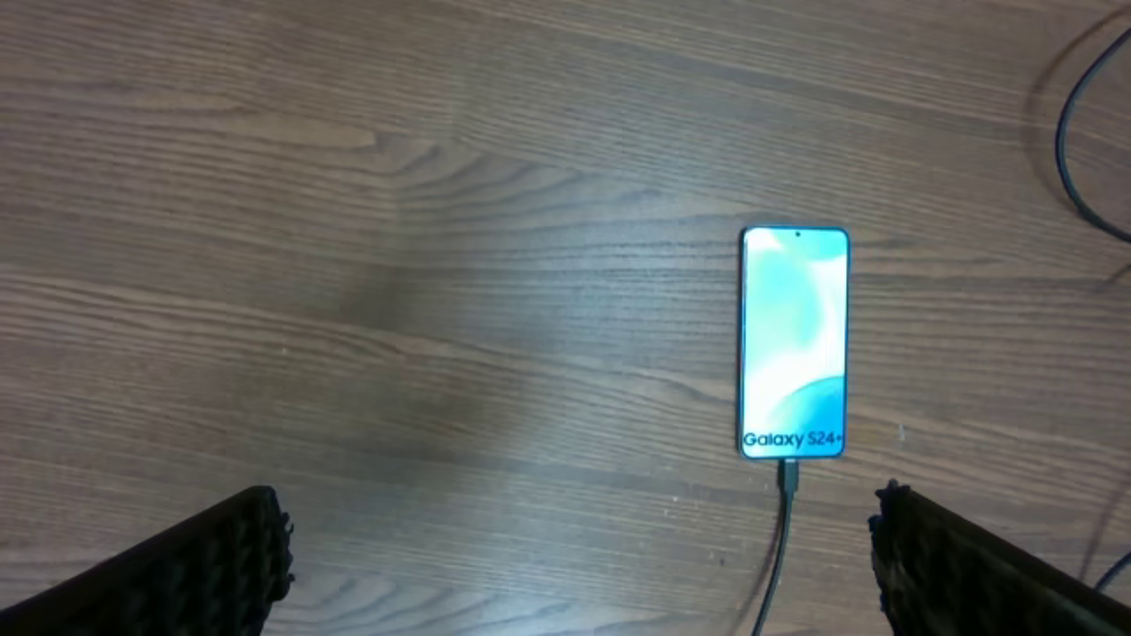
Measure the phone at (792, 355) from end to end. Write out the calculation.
Physical size ≈ 15.6 cm
Edge pixels: (790, 455), (795, 226)
Size in pixels = √((795 - 790)² + (455 - 226)²) = 229 px
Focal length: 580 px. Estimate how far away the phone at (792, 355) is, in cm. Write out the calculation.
Distance from the camera = focal length × physical size / size in pixels = 580 × 15.6 / 229 = 39.5 cm
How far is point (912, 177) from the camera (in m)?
0.403
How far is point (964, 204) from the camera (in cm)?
40.8
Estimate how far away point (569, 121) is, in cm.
37.6
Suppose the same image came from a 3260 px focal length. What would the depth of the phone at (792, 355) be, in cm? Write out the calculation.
Distance from the camera = focal length × physical size / size in pixels = 3260 × 15.6 / 229 = 222.1 cm
